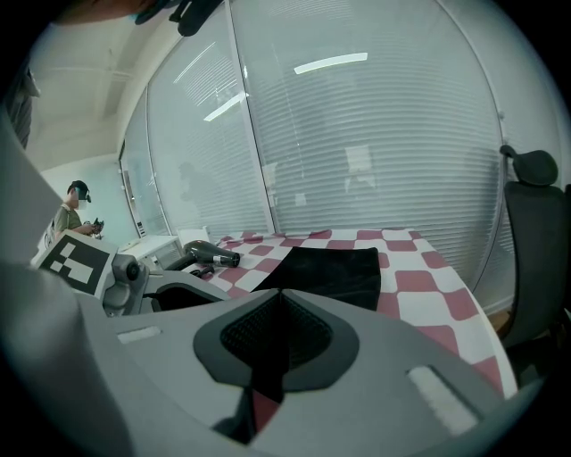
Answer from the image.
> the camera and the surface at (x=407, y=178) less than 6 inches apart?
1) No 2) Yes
1
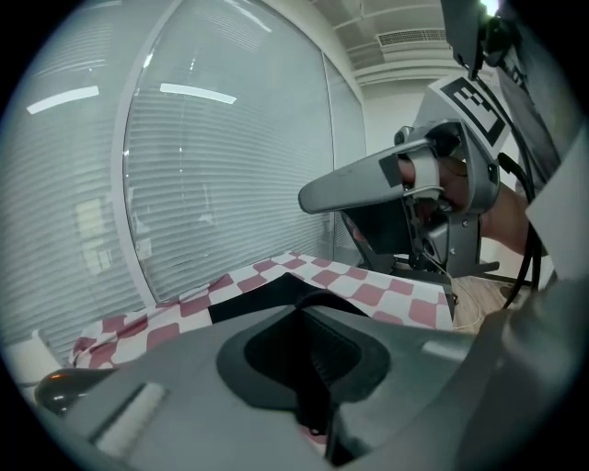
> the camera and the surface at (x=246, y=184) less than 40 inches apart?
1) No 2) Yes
2
